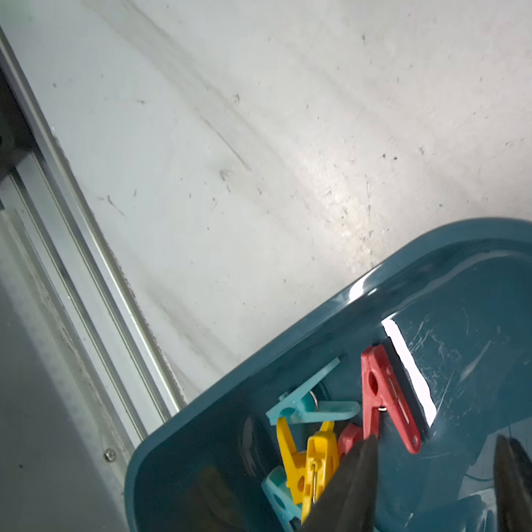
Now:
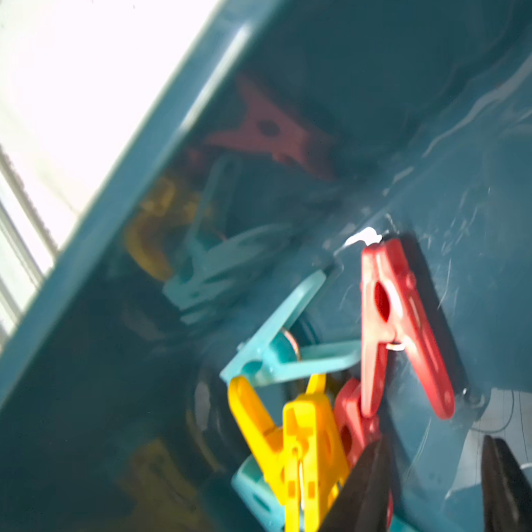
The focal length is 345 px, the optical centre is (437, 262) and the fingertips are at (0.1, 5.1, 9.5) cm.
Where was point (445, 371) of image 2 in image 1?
[414, 423]
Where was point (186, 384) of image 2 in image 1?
[241, 417]
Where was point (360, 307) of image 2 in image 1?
[361, 384]
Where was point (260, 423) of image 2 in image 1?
[290, 447]
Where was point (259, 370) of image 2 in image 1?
[292, 413]
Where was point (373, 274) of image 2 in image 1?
[368, 367]
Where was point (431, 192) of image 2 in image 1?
[402, 321]
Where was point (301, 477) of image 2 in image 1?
[314, 482]
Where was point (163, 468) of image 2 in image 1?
[214, 484]
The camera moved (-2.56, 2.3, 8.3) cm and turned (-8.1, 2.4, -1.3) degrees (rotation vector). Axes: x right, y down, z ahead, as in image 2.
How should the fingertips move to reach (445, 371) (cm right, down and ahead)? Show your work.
In image 1: (414, 423)
Lens distortion: small
Corrected for the turn = (414, 423) rotated by (8.1, -2.4, 1.3) degrees = (398, 367)
Parallax in x = 398 - 445 = -47 px
Pixels from centre = 398 - 437 = -39 px
Depth = (focal length * move right - pixels from centre * move ahead) / parallax = (345 * (-2.56) - (-39) * 8.3) / (-47) = (-883.2 - (-323.7)) / (-47) = -559.5 / (-47) = 11.9 cm
Right of the camera ~ 0.3 cm
Down from the camera ~ 3.5 cm
Offset = (right, down, depth) - fingertips = (0.3, 3.5, 11.9) - (0.1, 5.1, 9.5) = (0.2, -1.6, 2.4) cm
Between the fingers? no
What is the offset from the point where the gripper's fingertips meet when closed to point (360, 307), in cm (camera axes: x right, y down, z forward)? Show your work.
In image 1: (361, 384)
Lens distortion: small, but non-square pixels can throw off triangulation
Depth ~ 11.8 cm
Right of the camera = (x - centre x) * depth / focal length = (360 - 437) * 11.8 / 345 = -2.6 cm
Down from the camera = (y - centre y) * depth / focal length = (307 - 262) * 11.8 / 345 = 1.5 cm
Offset = (right, down, depth) - fingertips = (-2.6, 1.5, 11.8) - (0.1, 5.1, 9.5) = (-2.7, -3.6, 2.3) cm
Between the fingers? no
